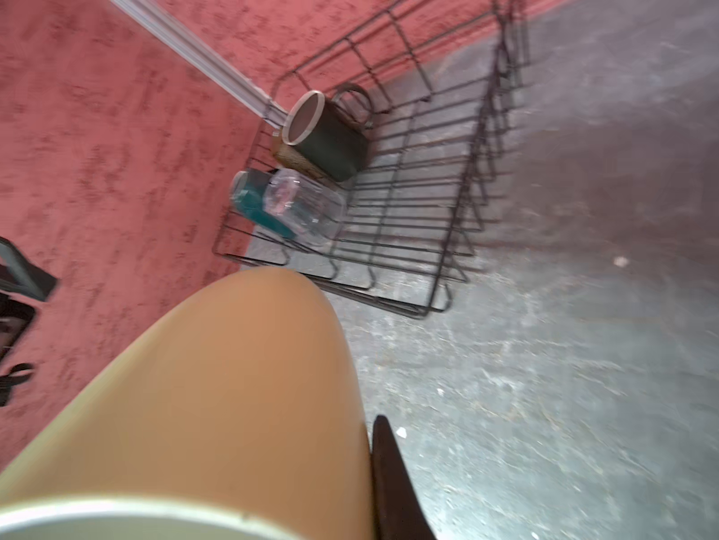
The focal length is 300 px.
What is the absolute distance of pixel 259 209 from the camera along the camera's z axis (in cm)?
46.2

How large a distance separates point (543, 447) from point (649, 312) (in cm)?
12.0

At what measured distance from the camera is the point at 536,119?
0.321 meters

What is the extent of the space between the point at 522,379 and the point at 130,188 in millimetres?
723

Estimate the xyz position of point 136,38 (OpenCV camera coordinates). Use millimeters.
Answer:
(-435, -422, 572)

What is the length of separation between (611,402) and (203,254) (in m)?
0.736

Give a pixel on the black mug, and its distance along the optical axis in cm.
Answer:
(328, 140), 41.1 cm

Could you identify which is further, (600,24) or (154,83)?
(154,83)

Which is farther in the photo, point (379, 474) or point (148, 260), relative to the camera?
point (148, 260)

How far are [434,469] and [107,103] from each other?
2.509 feet

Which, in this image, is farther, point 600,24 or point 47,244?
point 47,244

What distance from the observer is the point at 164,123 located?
24.37 inches

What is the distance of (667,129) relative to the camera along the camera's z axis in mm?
245

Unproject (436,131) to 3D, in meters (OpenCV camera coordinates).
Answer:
(0.104, -0.176, 0.411)

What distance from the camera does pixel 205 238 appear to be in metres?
0.698

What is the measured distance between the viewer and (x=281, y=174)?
0.418 metres

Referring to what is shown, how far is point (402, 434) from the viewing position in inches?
12.53

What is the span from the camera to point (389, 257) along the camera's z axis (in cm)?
39.9
